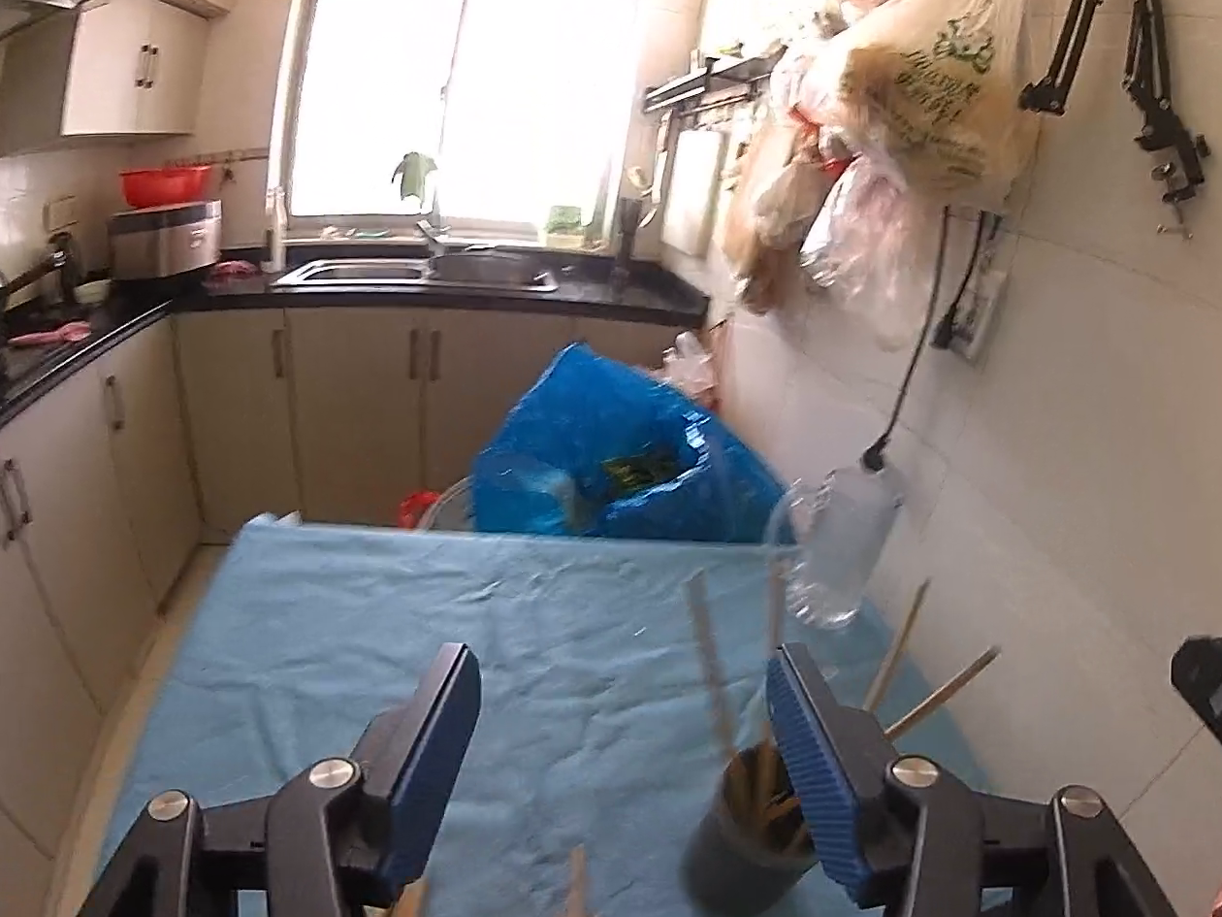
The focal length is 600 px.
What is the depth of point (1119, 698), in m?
0.39
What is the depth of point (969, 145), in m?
0.45
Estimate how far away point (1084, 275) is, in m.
0.44
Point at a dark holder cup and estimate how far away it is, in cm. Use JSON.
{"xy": [735, 869], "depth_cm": 28.0}
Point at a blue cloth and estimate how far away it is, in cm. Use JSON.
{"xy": [315, 629], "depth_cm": 46.4}
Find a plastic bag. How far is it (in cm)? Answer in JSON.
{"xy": [590, 414], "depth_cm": 87.2}
